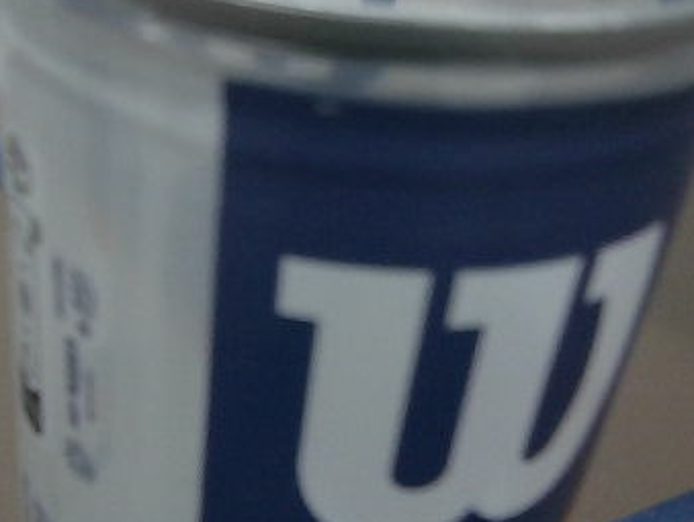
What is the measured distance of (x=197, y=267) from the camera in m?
0.080

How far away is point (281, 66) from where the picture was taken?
0.063m

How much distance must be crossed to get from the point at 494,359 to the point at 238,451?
0.026 m

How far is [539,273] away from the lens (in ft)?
0.269

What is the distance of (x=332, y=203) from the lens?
0.081 meters

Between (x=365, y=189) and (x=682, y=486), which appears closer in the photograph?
(x=365, y=189)

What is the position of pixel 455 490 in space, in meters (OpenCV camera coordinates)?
(0.009, 0.020, 0.086)

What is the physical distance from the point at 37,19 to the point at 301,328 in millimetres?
37

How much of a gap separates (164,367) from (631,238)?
48 mm

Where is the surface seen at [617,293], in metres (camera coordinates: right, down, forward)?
(0.027, 0.003, 0.099)

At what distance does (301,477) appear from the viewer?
91mm

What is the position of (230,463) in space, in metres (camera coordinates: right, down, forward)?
(-0.011, 0.019, 0.089)

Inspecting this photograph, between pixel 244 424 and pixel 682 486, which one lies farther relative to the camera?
pixel 682 486

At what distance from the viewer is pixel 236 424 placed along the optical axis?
87 mm

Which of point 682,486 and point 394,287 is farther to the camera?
point 682,486

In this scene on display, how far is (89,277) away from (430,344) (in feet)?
0.108

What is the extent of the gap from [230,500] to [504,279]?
3.5 centimetres

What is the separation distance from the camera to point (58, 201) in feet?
0.282

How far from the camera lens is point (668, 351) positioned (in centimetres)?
40.0

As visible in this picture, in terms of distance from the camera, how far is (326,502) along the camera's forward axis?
94 millimetres

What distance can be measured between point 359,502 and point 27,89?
0.169 ft
